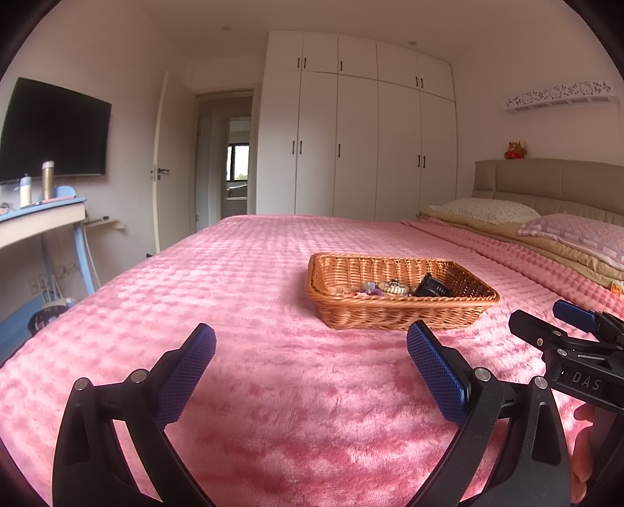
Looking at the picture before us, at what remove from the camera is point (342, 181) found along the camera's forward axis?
2149mm

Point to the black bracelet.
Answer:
[431,288]

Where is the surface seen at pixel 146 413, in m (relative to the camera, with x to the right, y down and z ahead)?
(-0.049, 0.046, 0.047)

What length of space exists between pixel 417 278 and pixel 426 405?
0.30m

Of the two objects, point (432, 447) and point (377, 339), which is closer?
point (432, 447)

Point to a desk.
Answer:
[38,218]

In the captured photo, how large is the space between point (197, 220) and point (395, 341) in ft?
13.29

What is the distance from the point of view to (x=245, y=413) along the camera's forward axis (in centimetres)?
16.5

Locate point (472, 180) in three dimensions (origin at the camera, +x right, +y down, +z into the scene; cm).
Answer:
(161.2, -77.3, 192.2)

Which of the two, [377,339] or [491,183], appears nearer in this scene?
[377,339]

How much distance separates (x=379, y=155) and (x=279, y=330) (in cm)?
220.9

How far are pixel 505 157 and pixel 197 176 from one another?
163.81 inches

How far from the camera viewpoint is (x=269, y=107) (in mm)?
1888

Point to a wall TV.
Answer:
[50,133]

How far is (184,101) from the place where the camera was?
79.63 inches

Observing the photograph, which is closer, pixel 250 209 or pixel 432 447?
pixel 432 447

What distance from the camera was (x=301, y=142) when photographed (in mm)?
2013

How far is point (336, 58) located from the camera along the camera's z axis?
1771 mm

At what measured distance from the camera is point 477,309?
0.27 meters

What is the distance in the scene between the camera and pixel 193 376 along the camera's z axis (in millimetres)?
83
